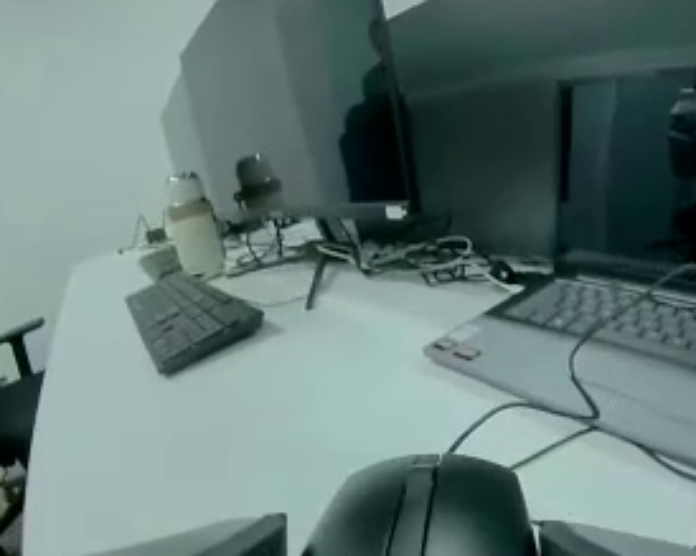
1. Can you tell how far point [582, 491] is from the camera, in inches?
5.7 in
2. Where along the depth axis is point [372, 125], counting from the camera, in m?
0.366 m
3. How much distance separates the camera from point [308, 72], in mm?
416 mm
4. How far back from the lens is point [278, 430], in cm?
25.4 cm
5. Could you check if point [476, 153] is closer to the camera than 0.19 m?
no
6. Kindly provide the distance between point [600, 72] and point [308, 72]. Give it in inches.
12.0 in
